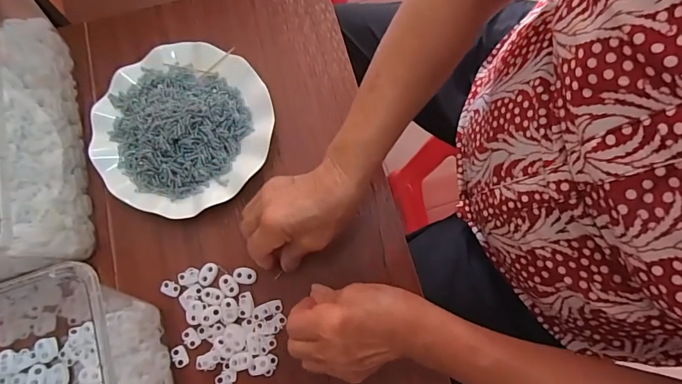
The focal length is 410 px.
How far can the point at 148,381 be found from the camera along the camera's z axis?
36.8cm

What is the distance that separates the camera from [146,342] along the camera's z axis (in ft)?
1.25

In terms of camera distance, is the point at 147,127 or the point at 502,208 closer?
the point at 502,208

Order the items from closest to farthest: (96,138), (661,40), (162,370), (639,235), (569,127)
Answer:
(661,40), (639,235), (569,127), (162,370), (96,138)

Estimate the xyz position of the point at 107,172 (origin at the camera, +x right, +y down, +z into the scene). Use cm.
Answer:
(-23.7, -2.0, 41.6)

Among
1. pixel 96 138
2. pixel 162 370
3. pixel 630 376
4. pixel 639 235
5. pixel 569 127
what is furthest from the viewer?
pixel 96 138

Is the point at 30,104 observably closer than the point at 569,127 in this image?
No

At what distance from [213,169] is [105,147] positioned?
0.12 m

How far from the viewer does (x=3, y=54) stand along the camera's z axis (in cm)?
41.7

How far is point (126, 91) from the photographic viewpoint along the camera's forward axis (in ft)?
1.45

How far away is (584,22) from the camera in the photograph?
0.22 metres

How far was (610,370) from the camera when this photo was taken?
0.29 meters

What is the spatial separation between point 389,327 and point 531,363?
10.3 centimetres

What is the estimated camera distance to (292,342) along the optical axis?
0.34 meters

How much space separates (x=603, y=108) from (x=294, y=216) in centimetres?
22.1

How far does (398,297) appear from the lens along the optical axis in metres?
0.33

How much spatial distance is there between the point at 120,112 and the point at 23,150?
0.09 meters

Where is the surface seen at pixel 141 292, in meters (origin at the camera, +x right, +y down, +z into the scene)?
(-0.197, 0.099, 0.407)

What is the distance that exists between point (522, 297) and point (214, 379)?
0.29m

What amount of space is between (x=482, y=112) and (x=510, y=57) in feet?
0.16

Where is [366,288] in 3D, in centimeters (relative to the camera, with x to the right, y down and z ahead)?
(2.1, 7.8, 33.4)

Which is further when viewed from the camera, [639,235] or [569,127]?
[569,127]
